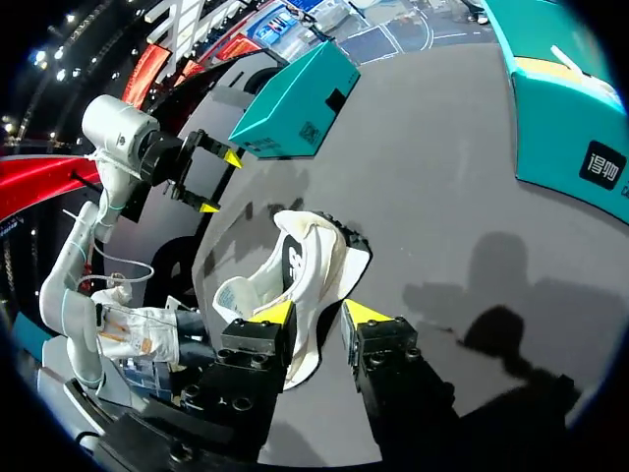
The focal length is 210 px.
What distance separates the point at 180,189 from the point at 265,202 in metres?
0.25

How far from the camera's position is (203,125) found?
80.27 inches

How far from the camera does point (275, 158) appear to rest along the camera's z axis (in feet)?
2.00

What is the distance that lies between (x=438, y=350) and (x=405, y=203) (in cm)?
18.7

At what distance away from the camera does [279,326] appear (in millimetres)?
83

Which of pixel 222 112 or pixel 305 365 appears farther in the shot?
pixel 222 112

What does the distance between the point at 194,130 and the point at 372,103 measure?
244.8cm

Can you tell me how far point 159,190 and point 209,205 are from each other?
2.38 meters

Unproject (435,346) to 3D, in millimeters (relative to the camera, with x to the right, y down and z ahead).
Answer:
(122, 126, 167)

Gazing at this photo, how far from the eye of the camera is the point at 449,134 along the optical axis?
0.23 m

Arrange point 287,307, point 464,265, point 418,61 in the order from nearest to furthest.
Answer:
point 287,307 → point 464,265 → point 418,61

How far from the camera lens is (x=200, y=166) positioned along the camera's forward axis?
219.9 cm

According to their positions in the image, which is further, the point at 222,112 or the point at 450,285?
the point at 222,112

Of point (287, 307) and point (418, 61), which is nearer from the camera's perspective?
point (287, 307)

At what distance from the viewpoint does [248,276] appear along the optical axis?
1.534 feet

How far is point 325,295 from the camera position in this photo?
263mm

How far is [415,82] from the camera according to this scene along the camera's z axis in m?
0.31

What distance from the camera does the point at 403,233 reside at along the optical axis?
0.807 feet

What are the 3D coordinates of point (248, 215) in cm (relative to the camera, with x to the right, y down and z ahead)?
(-21.1, -3.2, 59.6)

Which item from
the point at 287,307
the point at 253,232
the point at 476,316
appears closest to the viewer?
the point at 287,307

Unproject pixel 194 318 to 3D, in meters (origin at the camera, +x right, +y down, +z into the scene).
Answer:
(-0.762, 0.559, 1.017)

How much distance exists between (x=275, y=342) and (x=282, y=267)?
0.685 feet

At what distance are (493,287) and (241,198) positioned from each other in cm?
72.8
